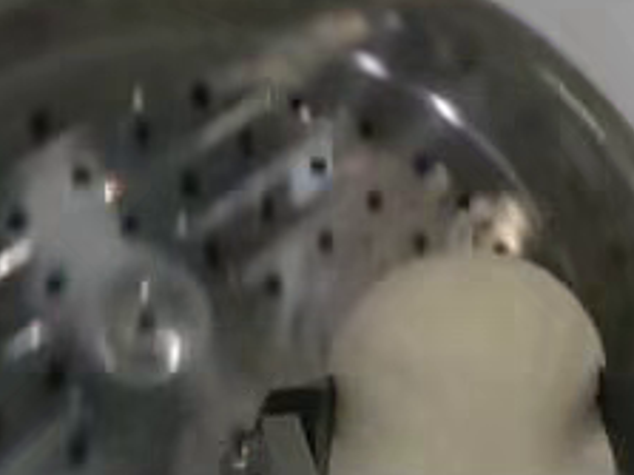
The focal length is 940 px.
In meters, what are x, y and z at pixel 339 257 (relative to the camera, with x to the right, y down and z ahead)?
(0.009, 0.007, 0.342)

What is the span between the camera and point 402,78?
335mm

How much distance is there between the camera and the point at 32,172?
320 millimetres

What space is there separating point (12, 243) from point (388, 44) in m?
0.14

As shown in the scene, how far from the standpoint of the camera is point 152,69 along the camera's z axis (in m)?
0.34

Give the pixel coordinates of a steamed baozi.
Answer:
(467, 365)

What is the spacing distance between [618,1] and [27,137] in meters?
0.39

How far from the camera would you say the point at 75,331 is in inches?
12.37

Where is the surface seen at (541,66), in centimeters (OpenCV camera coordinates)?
(7.3, -5.5, 29.4)

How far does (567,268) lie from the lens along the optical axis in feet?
1.10

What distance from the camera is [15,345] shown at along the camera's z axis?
30.9 cm

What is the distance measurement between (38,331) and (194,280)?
5.1 cm

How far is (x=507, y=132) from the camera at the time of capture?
325 mm

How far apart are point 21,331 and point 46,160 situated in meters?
0.06

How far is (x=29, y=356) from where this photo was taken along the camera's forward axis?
0.31 metres
